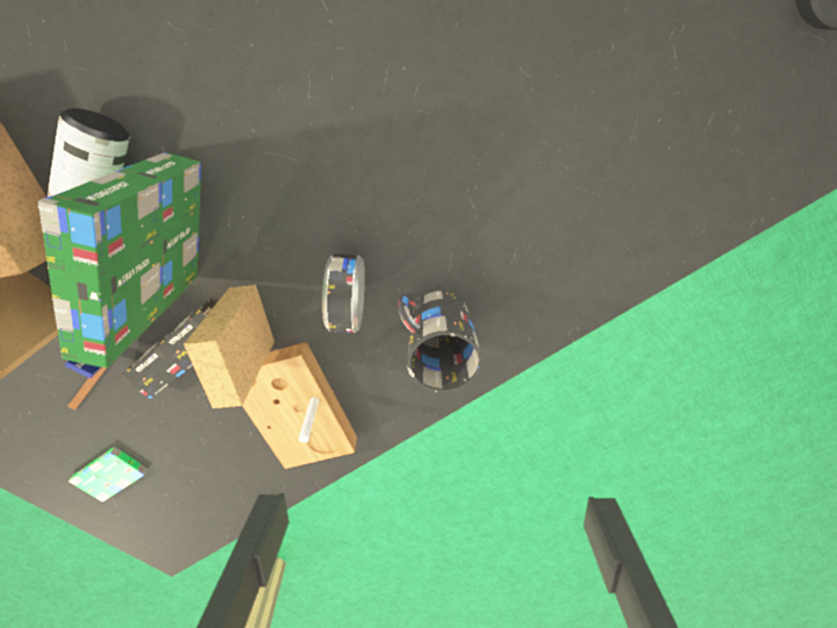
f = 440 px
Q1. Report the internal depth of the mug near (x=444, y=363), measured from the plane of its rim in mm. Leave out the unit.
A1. 97

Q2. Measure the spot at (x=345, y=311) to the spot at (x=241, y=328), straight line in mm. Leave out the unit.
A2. 123

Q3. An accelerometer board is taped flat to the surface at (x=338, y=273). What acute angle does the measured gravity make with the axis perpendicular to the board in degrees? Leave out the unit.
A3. 56

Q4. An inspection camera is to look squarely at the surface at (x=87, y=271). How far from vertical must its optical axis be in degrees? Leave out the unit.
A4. 0

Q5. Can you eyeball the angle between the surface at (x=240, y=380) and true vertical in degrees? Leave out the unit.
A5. 1

